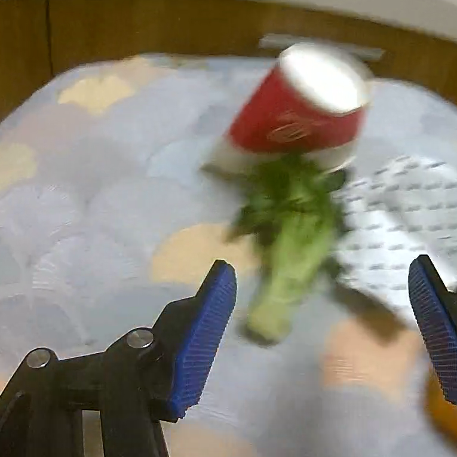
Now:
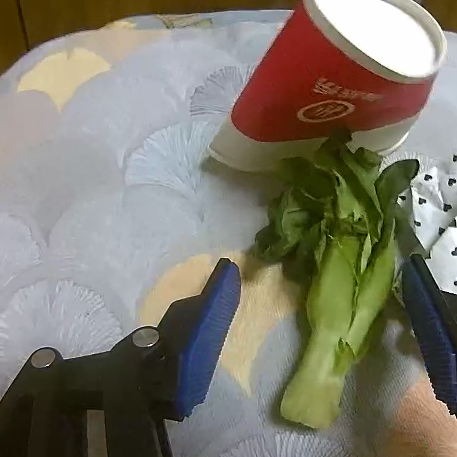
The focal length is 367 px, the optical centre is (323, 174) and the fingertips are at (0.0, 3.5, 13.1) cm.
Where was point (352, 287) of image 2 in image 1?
[299, 244]
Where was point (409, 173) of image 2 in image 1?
[342, 177]
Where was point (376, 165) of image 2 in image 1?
[321, 172]
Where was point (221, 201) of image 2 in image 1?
[214, 192]
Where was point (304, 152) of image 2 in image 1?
[274, 162]
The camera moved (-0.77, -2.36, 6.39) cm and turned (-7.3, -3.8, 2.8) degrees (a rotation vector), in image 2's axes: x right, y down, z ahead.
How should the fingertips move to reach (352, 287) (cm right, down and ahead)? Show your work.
Match in image 1: (299, 244)
Lens distortion: small
Corrected for the turn = (299, 244) rotated by (7.3, 3.8, -2.8) degrees = (326, 197)
Parallax in y = 197 - 287 = -90 px
Pixels from centre = 197 - 174 = 23 px
Depth = (focal length × move down - pixels from centre × move ahead) / parallax = (367 × (-2.36) - 23 × 6.39) / (-90) = (-866.12 - 146.97) / (-90) = -1013.09 / (-90) = 11.3 cm
Right of the camera ≈ 0.9 cm
Down from the camera ≈ 3.6 cm
Offset = (right, down, depth) - fingertips = (0.9, 3.6, 11.3) - (0.0, 3.5, 13.1) = (0.9, 0.1, -1.8) cm
If I closed now, would that point be between the fingertips? yes
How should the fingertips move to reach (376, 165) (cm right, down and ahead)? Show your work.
Match in image 1: (321, 172)
Lens distortion: small
Corrected for the turn = (321, 172) rotated by (7.3, 3.8, -2.8) degrees = (344, 124)
Parallax in y = 124 - 165 = -41 px
Pixels from centre = 124 - 174 = -50 px
Depth = (focal length × move down - pixels from centre × move ahead) / parallax = (367 × (-2.36) - (-50) × 6.39) / (-41) = (-866.12 - (-319.5)) / (-41) = -546.62 / (-41) = 13.3 cm
Right of the camera = (x - centre x) × depth / focal length = (376 - 323) × 13.3 / 367 = 1.9 cm
Down from the camera = (y - centre y) × depth / focal length = (165 - 174) × 13.3 / 367 = -0.3 cm
Offset = (right, down, depth) - fingertips = (1.9, -0.3, 13.3) - (0.0, 3.5, 13.1) = (1.9, -3.8, 0.2) cm
If I closed now, would that point be between the fingertips? no
